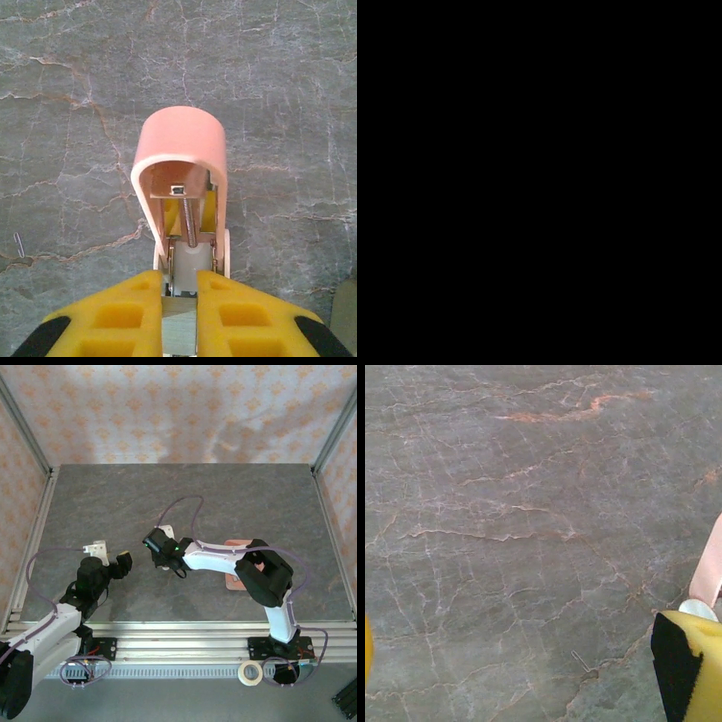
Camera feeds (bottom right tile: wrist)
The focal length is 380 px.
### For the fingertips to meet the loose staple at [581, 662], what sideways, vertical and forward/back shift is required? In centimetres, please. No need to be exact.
right by 4, down by 9, forward by 6

